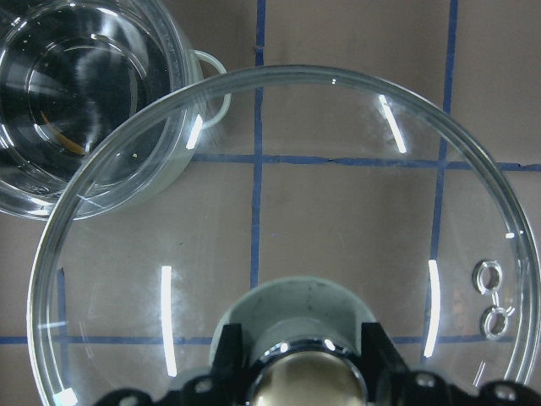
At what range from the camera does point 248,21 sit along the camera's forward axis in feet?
1.533

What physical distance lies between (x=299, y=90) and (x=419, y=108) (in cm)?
30.4

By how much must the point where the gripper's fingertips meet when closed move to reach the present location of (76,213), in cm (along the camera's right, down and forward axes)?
(-10.5, -5.3, 2.6)

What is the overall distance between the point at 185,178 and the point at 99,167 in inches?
11.98

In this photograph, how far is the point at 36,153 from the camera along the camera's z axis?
0.419 metres

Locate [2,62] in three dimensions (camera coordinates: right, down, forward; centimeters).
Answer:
(-27.5, -14.4, 39.7)

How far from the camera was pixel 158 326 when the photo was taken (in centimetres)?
49.3

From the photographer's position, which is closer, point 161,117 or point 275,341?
point 275,341

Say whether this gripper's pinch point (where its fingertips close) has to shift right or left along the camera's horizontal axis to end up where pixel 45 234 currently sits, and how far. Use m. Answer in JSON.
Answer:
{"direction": "left", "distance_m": 0.117}

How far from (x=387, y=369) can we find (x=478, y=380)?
48.0cm

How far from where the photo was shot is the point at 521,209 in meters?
0.197

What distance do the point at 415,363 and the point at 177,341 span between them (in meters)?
0.320

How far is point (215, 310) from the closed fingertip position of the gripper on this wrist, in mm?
363

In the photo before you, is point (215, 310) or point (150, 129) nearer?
point (150, 129)

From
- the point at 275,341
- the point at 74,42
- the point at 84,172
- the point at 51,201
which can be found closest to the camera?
the point at 275,341

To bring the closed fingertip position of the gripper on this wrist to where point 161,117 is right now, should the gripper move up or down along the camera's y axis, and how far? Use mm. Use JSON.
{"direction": "up", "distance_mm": 98}

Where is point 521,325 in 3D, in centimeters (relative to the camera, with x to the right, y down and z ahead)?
(13.0, 6.4, 20.4)

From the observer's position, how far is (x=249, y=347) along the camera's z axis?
0.484ft

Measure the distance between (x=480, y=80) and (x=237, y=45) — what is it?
30.7 centimetres

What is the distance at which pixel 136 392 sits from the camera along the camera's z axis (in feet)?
0.343

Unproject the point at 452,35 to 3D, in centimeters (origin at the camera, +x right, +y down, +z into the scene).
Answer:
(22.3, -20.8, 48.5)

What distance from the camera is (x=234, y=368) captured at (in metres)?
0.125

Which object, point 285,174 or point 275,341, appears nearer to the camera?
point 275,341

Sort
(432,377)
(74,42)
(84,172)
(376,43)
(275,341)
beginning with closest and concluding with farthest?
(432,377) < (275,341) < (84,172) < (74,42) < (376,43)

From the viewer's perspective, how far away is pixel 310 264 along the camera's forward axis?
20.11 inches

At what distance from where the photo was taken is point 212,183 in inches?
19.26
